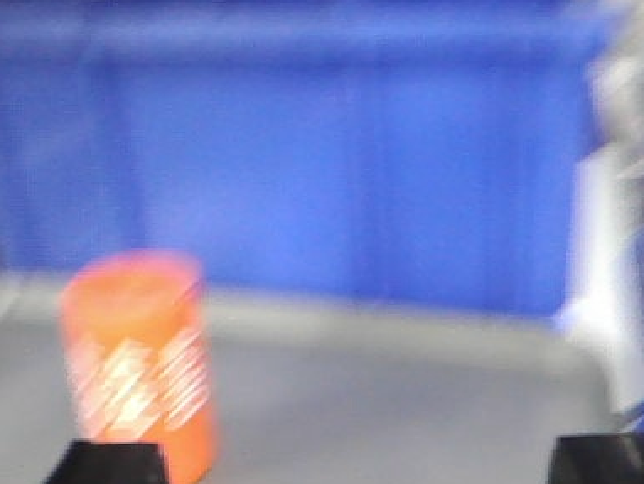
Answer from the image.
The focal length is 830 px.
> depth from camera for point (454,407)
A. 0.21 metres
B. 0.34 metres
B
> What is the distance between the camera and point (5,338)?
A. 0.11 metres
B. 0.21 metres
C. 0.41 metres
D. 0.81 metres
C
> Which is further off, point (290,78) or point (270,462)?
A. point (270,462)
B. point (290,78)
B
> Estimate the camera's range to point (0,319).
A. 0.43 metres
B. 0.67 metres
A
